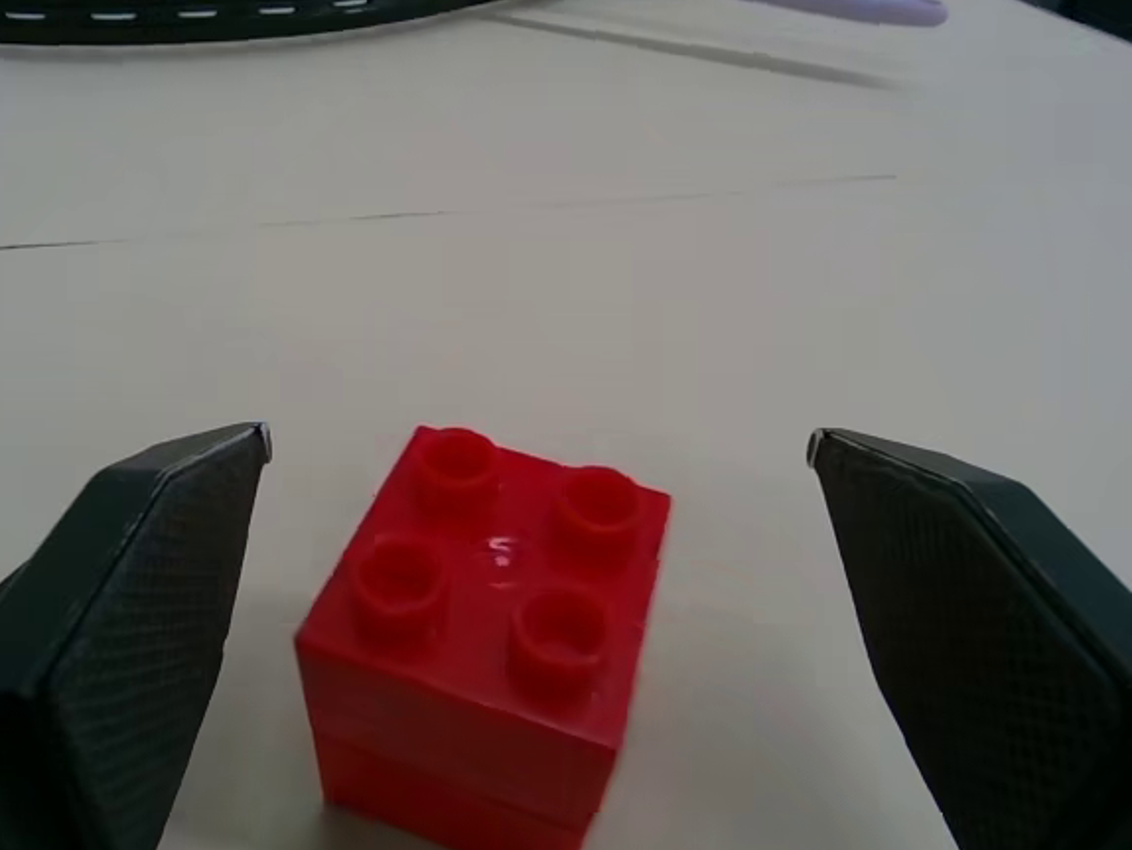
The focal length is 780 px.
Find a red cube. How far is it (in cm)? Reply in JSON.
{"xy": [486, 636], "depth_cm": 8.1}
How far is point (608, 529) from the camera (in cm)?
8.8
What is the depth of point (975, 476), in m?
0.074
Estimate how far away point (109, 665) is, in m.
0.060
